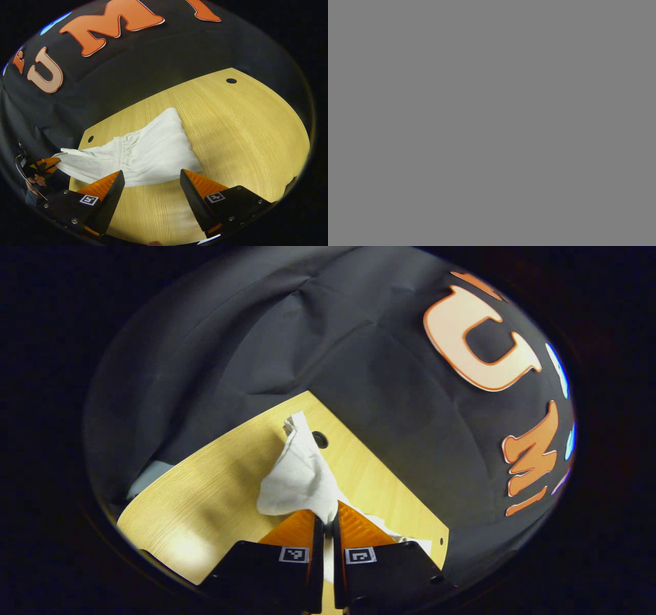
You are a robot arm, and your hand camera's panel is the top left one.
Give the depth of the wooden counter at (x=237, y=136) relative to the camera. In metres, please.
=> 0.261 metres
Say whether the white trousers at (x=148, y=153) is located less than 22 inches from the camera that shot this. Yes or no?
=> Yes
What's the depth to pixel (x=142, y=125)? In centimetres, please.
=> 47.1 centimetres
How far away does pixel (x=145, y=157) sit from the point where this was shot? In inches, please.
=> 11.6 inches
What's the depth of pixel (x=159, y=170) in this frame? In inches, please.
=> 9.7 inches
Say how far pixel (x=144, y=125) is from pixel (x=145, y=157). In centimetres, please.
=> 20.0 centimetres
